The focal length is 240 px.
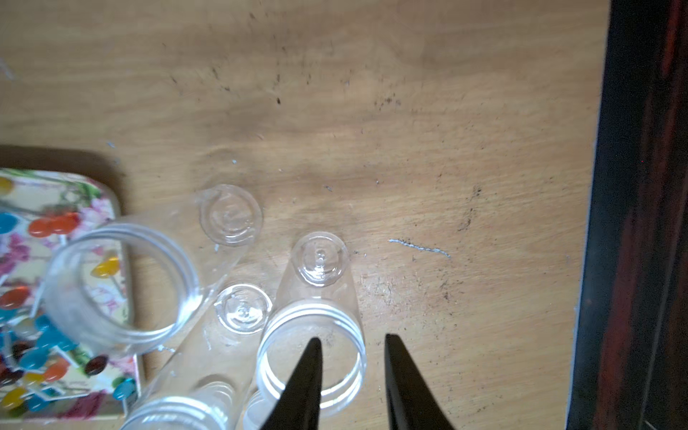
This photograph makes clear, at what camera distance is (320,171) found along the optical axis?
0.206 meters

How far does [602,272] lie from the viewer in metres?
0.257

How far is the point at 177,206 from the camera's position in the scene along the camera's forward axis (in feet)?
0.664

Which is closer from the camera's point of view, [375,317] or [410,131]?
[410,131]

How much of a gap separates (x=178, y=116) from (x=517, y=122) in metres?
0.283

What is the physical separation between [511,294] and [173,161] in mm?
339

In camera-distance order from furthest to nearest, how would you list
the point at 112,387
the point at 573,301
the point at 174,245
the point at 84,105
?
the point at 573,301 → the point at 112,387 → the point at 84,105 → the point at 174,245

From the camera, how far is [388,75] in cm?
19.4

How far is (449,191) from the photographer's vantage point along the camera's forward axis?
0.221m

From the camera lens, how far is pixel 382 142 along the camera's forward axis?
20.6 cm

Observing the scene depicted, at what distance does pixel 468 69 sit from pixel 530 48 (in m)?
0.054

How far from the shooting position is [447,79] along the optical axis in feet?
0.653

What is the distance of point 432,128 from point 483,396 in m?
0.290

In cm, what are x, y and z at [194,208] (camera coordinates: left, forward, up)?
(13.1, 20.4, 0.4)

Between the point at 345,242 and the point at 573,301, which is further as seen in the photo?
the point at 573,301

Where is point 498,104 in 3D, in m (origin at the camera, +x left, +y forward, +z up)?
(-0.129, 0.207, 0.087)

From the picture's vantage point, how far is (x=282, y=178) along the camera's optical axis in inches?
8.07
